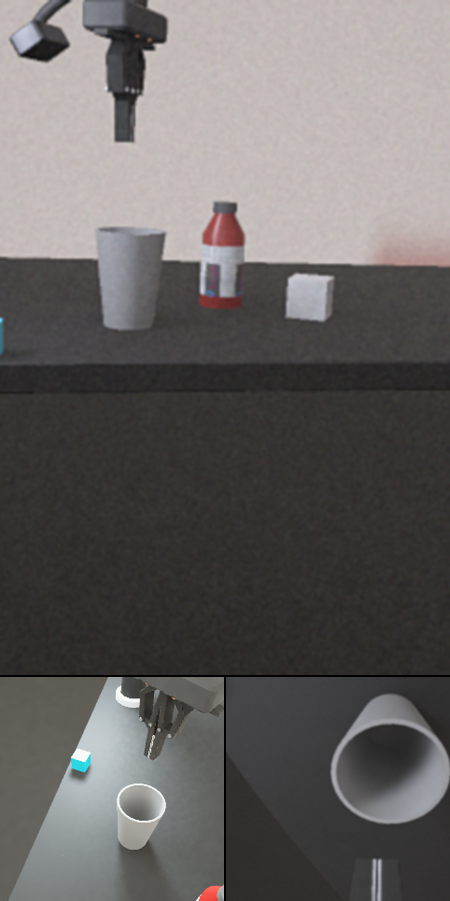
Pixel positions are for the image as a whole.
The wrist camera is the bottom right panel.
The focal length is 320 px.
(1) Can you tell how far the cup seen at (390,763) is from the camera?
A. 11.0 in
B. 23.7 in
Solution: A. 11.0 in
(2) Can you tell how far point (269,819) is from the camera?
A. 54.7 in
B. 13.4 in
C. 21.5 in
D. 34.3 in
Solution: A. 54.7 in
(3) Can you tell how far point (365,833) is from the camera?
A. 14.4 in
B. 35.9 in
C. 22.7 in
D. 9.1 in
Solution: A. 14.4 in
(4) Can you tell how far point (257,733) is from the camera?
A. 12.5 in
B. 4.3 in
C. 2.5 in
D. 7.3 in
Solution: A. 12.5 in
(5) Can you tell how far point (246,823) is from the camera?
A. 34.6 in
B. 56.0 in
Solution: B. 56.0 in
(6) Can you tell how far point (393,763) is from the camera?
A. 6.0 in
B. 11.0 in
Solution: B. 11.0 in
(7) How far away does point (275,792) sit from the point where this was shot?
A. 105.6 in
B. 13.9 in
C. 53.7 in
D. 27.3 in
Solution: B. 13.9 in
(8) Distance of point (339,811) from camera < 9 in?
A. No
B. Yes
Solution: A. No
